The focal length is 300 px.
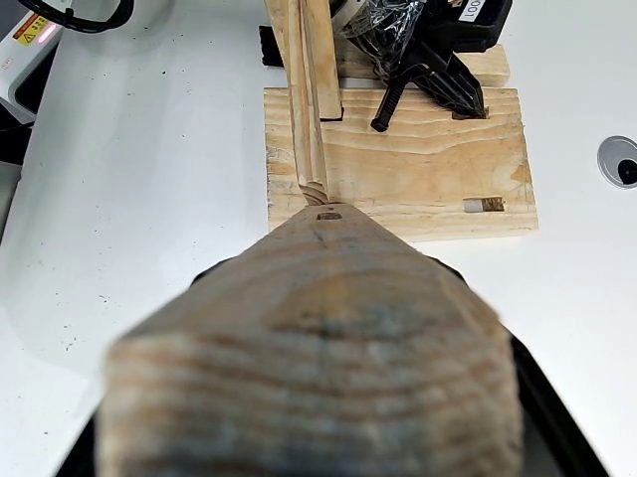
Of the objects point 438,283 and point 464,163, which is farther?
point 464,163

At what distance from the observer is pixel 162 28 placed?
0.920ft

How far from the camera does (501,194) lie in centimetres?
26.0

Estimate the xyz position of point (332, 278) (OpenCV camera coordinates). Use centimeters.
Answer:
(0.2, 0.7, 7.0)

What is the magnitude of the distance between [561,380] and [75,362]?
41.2 cm

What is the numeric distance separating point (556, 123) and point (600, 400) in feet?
0.870

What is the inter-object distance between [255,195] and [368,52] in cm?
14.6

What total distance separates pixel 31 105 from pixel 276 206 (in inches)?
9.44

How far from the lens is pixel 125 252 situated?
9.97 inches

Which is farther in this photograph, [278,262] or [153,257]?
[153,257]

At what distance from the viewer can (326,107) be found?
0.781 ft

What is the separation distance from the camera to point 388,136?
257 millimetres

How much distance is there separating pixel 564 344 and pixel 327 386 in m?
0.315

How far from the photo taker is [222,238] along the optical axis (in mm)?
261

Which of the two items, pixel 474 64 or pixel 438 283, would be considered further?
pixel 474 64

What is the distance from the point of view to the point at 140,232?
0.840 ft

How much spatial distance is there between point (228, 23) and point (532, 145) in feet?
1.034

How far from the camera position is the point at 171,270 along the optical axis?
0.834ft

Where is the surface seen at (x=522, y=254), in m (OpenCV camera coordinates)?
(0.182, 0.006, 0.280)

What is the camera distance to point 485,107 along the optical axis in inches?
10.53

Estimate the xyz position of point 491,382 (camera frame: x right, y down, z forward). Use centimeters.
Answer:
(3.0, 2.4, 5.4)
